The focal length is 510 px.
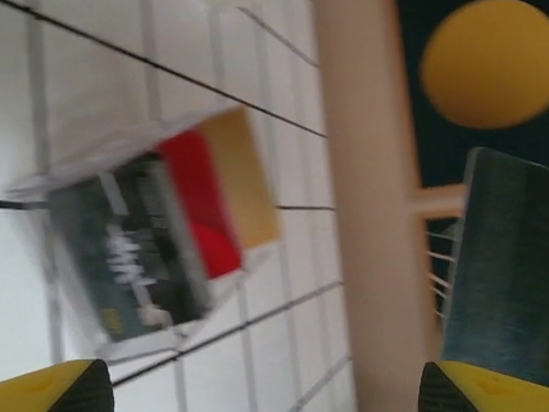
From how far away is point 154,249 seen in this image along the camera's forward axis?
0.251m

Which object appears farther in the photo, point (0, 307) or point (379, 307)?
point (379, 307)

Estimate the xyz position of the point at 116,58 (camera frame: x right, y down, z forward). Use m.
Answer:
(-0.100, -0.093, 0.314)

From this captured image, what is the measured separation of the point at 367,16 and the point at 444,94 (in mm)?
166

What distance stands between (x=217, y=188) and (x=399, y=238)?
492 mm

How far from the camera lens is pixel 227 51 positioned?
0.461 m

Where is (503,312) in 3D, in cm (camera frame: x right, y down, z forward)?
(5.9, 2.7, 13.2)

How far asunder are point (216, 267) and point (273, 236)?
47 mm

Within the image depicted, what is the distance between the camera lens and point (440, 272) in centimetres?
70.6

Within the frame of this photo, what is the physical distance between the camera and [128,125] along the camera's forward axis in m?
0.318

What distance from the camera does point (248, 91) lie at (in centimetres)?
49.3

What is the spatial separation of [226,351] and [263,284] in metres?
0.090

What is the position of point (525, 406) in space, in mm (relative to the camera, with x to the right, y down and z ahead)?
(36, 28, 73)

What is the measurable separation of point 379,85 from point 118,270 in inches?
22.84

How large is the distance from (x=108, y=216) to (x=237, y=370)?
0.215 metres

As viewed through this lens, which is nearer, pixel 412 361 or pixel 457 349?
pixel 457 349

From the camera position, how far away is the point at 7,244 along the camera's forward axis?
227mm

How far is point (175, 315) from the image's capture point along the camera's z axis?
263 millimetres

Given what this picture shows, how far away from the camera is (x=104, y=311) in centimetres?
26.2

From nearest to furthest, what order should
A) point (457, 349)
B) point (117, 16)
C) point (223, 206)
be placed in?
point (457, 349), point (223, 206), point (117, 16)

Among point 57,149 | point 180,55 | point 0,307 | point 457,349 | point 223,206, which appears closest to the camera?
point 457,349

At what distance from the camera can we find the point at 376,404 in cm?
73.2

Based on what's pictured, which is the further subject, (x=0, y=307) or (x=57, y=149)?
(x=57, y=149)
